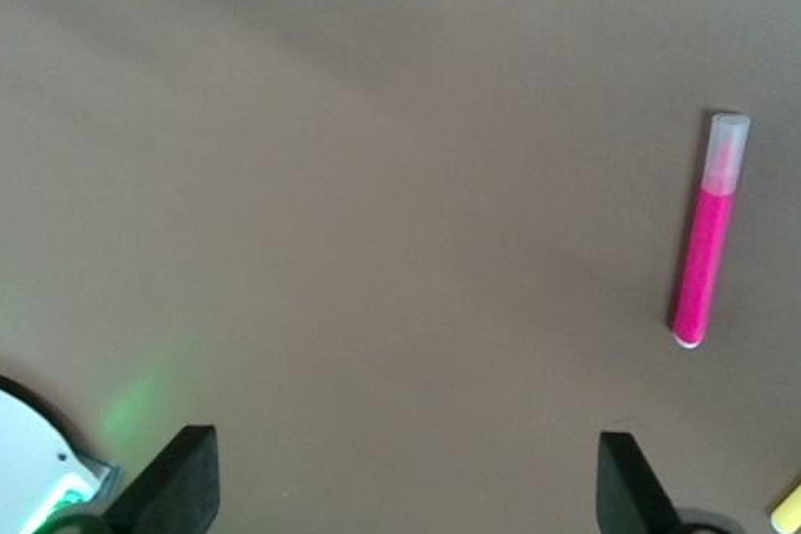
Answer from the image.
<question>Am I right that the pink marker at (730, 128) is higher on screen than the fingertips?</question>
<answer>Yes.</answer>
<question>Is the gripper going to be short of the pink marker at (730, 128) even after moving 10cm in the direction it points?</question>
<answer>Yes</answer>
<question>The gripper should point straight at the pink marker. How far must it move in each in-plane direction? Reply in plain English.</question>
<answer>13.4cm right and 9.4cm up, then it's aligned.</answer>
